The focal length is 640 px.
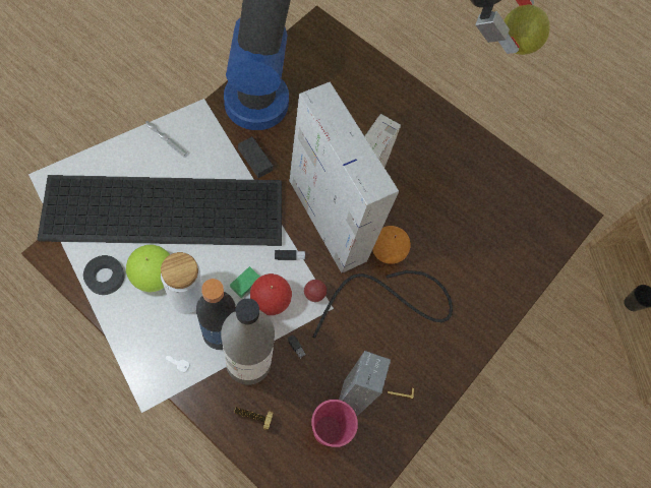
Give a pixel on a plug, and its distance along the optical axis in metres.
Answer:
(289, 255), 1.146 metres

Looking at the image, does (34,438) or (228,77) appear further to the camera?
(34,438)

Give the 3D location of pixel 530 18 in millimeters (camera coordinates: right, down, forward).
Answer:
(312, -344, 1004)

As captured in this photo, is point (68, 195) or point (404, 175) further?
point (404, 175)

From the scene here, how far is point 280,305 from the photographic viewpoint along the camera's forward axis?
3.500ft

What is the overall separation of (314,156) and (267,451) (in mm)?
479

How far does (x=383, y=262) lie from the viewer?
1175mm

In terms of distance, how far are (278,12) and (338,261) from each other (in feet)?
1.411

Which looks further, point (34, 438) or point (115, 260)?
point (34, 438)

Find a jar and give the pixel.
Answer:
[182, 282]

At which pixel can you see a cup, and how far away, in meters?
(334, 423), 1.050 meters

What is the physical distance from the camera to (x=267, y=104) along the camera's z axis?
1.228 meters

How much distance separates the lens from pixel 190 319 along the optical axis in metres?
1.094

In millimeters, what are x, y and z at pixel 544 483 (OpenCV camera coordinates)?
(637, 698, 1917)

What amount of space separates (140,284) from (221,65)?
59.71 inches

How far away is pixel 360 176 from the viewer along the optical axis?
36.29 inches

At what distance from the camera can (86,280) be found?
1082 millimetres

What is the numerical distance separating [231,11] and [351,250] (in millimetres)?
1737

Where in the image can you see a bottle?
(214,311)

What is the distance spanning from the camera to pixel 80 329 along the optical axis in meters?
1.939

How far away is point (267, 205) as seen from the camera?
117.9cm
